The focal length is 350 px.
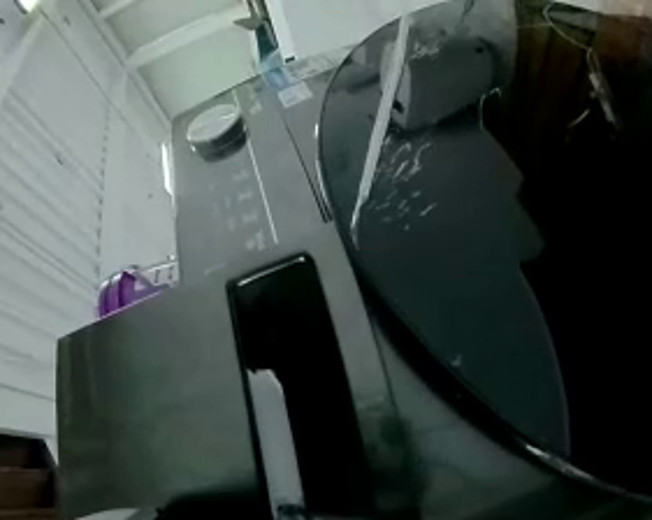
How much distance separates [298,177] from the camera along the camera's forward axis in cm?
31.8

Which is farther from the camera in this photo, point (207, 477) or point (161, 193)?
point (161, 193)

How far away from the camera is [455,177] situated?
0.248 meters

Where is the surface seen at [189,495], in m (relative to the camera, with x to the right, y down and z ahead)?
(-0.037, 0.068, 0.081)

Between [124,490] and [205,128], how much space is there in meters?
0.367

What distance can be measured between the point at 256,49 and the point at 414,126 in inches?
233.62

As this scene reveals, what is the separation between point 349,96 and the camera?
31.1 cm

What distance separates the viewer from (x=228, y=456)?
87 millimetres

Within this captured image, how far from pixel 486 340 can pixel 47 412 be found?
7.325 ft

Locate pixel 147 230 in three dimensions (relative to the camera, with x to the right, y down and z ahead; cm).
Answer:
(-234.7, -47.4, 437.5)

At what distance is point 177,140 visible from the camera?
15.63 inches

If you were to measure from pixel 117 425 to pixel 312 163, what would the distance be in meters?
0.278

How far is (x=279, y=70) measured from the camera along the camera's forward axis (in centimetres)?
42.2

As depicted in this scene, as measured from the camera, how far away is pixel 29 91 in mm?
2598

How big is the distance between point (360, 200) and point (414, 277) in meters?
0.065

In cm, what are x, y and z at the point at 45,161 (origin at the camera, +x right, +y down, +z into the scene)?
(-247.3, -106.7, 260.9)

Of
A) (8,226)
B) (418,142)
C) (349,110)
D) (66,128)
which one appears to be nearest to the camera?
(418,142)

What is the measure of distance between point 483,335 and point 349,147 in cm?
16.3

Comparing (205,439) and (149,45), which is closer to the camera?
(205,439)

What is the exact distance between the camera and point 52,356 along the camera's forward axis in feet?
6.370

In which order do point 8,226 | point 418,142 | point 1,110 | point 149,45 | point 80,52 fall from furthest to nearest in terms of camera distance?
point 149,45, point 80,52, point 1,110, point 8,226, point 418,142

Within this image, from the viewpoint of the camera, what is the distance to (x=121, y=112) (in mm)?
4565

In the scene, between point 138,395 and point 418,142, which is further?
point 418,142
